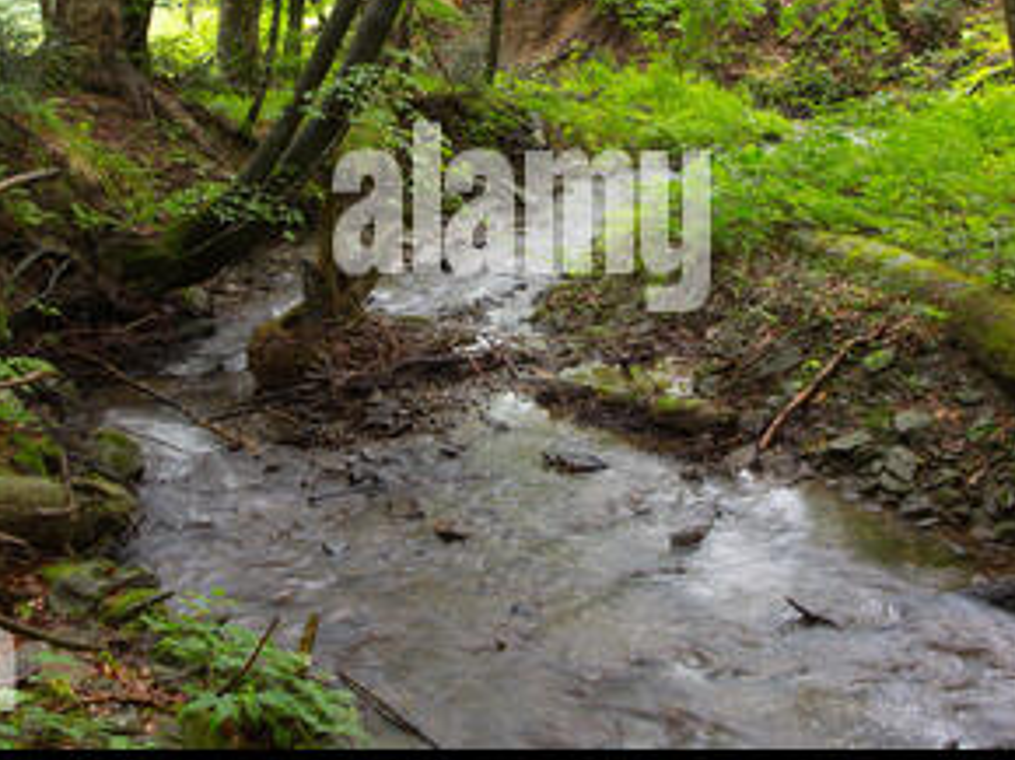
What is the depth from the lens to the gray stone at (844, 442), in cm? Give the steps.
Edges: (821, 452), (874, 439)
Actual span across the line of sight ≈ 36.4 cm
Span in the image = √((874 - 821)² + (452 - 439)²) = 55 px
Focal length ≈ 890 px
Distance from the camera = focal length · actual span / span in the image = 890 · 36.4 / 55 = 589.0 cm
